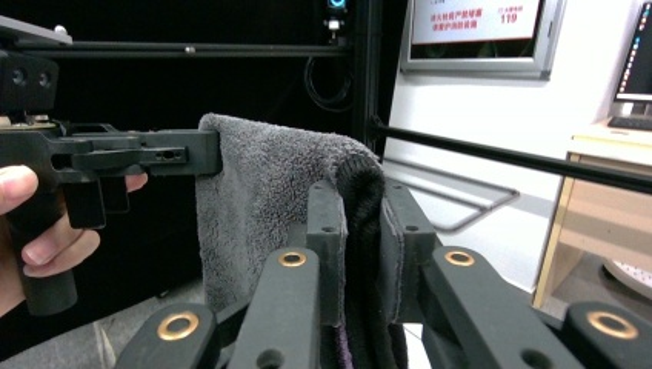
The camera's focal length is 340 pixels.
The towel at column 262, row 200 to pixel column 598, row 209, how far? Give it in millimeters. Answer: ~1415 millimeters
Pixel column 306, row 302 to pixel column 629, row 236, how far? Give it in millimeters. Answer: ~1471 millimeters
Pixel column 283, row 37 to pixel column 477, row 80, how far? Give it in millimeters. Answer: ~778 millimeters
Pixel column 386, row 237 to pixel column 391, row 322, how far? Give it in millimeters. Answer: ~21 millimeters
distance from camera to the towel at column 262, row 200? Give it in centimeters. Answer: ~14.3 centimeters
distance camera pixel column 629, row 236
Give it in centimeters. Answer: ~110.7 centimeters
